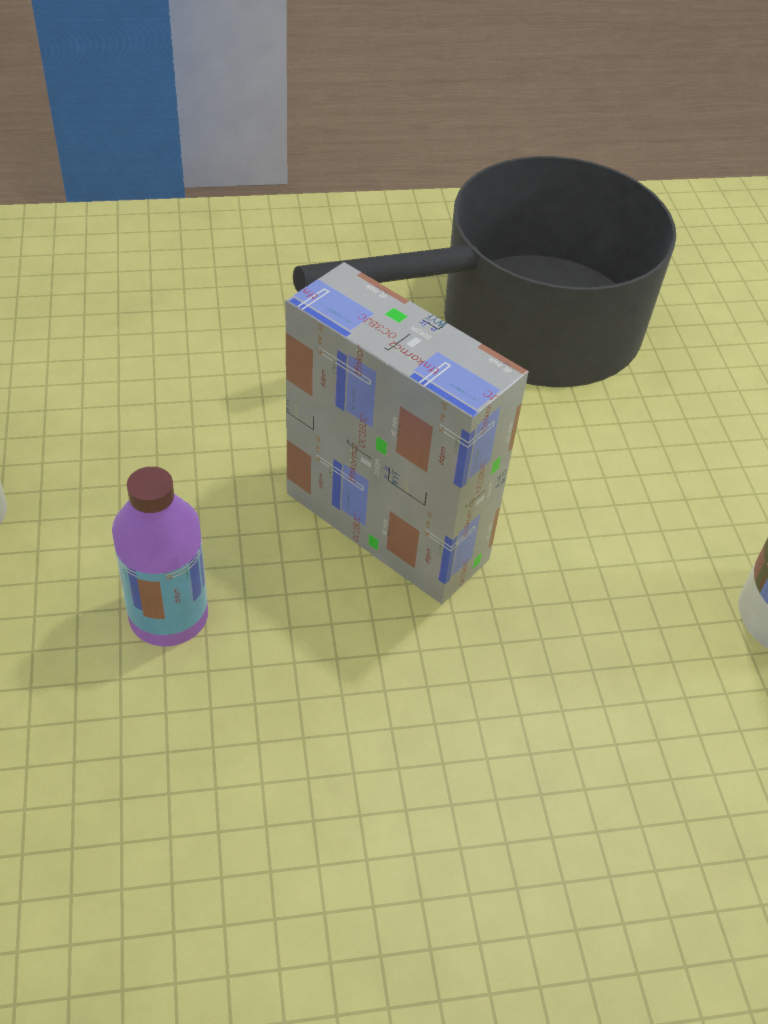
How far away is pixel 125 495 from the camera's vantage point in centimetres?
94.2

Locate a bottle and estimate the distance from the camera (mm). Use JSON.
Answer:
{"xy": [160, 560], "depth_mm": 773}

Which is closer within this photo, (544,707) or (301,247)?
(544,707)

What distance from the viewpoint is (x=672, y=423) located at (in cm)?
103.4

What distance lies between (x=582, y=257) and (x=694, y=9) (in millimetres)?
2294

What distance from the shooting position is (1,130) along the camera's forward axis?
2.519 metres

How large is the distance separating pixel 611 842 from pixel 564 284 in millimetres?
587

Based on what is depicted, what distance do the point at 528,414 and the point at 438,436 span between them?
280 mm

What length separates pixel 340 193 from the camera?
4.049 feet

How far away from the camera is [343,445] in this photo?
853mm

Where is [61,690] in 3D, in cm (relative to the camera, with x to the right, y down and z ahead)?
(-22.9, 12.7, 82.0)

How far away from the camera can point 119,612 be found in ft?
2.843

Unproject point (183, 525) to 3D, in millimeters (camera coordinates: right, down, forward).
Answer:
(-135, 9, 776)

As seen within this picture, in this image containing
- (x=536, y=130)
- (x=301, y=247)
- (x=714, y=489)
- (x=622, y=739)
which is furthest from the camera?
(x=536, y=130)

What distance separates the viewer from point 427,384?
2.463ft

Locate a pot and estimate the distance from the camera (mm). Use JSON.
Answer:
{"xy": [549, 244], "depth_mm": 1166}

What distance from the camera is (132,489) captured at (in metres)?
0.752

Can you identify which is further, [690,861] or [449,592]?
[449,592]

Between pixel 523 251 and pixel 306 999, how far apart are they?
75.9cm
